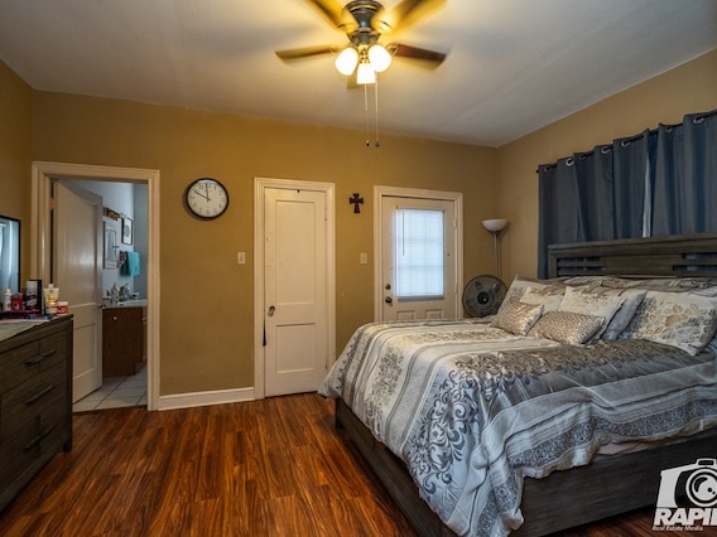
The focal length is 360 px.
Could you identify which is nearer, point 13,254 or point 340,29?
point 340,29

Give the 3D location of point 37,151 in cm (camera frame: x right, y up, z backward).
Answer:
(-245, 89, -274)

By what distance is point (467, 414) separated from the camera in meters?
1.39

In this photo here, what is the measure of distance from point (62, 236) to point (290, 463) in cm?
253

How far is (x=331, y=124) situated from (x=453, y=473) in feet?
9.97

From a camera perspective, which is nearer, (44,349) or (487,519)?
(487,519)

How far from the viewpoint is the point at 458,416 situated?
1.39 m

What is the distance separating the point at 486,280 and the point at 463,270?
1.31 feet

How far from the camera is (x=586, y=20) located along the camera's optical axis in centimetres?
203

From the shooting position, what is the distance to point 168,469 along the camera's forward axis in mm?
2084

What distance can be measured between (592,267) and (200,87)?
11.1ft

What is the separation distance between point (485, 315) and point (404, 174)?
164cm

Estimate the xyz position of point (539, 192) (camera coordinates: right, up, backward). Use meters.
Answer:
(1.72, 0.72, -3.47)

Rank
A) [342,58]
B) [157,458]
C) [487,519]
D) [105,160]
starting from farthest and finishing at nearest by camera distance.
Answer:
[105,160] → [157,458] → [342,58] → [487,519]

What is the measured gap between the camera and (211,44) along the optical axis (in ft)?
7.27

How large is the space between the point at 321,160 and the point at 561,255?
2.33 meters

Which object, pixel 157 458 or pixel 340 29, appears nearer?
pixel 340 29

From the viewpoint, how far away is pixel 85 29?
207 cm

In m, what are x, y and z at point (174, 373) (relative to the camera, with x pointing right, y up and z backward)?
(-1.54, -0.88, -3.03)

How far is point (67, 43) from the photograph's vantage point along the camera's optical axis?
2191 millimetres

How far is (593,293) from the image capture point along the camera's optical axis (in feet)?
7.32

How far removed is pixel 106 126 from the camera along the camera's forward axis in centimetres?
288

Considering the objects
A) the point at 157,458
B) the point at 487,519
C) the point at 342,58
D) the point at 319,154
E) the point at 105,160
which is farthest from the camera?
the point at 319,154
